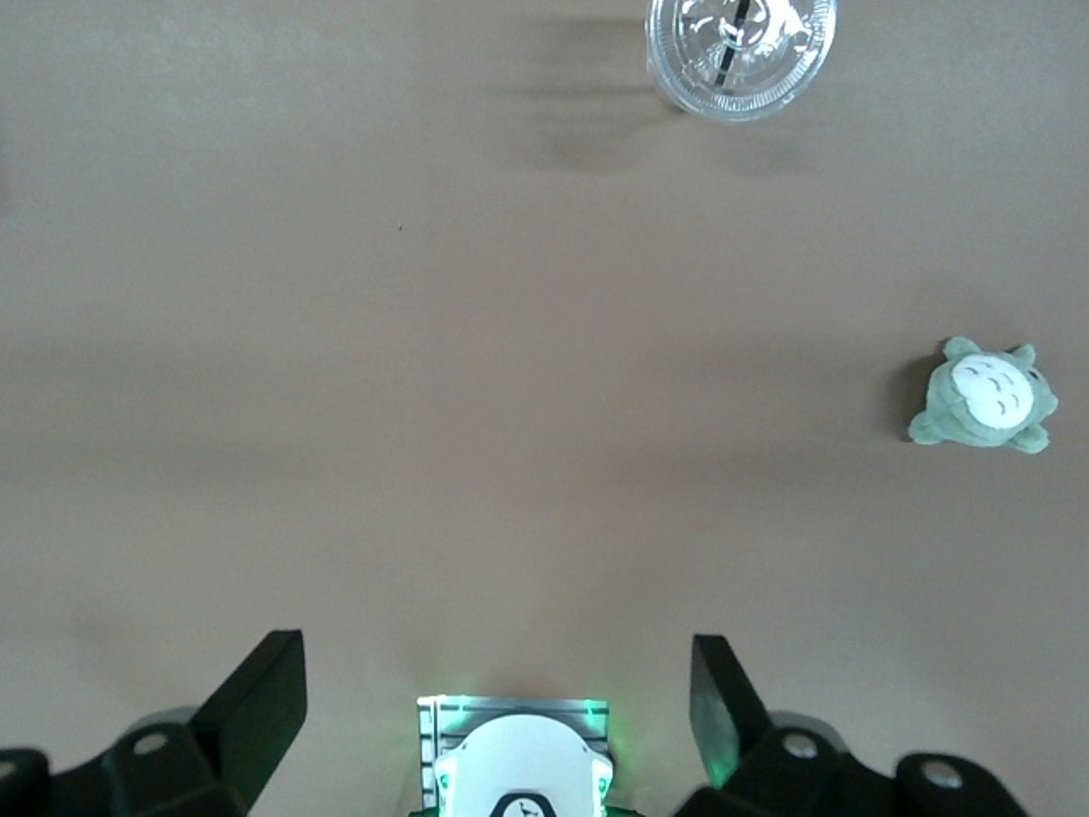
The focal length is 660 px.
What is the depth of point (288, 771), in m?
0.712
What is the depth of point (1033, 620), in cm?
65.0
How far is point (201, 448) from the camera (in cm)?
57.8
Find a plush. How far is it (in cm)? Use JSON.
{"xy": [989, 399], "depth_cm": 51.1}
